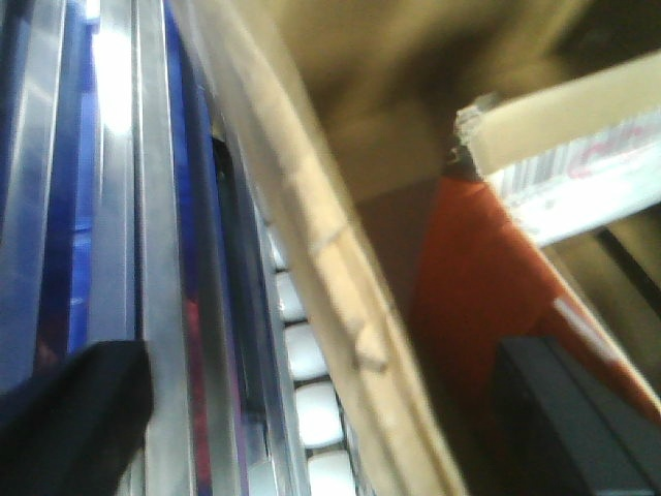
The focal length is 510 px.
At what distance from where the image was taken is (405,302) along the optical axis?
28.0 cm

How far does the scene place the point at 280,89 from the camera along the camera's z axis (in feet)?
0.360

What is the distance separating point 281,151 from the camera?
0.340ft

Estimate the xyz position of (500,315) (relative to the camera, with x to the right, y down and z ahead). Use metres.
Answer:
(0.055, 0.028, 0.156)

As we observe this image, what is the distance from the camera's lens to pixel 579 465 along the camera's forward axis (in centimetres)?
7.0

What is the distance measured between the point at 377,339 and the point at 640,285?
0.264m

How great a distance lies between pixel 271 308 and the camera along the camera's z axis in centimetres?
31.3

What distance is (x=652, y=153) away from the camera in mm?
168

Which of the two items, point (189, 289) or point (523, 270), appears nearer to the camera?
point (523, 270)

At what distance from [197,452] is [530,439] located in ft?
0.703

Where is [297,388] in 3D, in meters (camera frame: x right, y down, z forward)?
(-0.011, 0.090, 0.283)

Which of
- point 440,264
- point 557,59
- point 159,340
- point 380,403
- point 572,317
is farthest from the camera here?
point 557,59

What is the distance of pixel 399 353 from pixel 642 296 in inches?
10.21

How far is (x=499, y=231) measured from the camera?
0.465 feet

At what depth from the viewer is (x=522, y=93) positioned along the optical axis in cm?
36.1

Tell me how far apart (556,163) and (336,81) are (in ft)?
0.621

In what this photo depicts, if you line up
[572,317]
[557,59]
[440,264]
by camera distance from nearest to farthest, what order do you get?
[572,317] → [440,264] → [557,59]

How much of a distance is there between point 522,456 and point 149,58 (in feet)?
1.306

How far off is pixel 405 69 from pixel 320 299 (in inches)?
10.34

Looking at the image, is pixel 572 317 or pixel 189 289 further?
pixel 189 289

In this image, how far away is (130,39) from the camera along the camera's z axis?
0.419 metres

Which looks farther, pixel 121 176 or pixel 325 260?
pixel 121 176

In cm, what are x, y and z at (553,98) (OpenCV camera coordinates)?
(6.4, -3.5, 14.0)
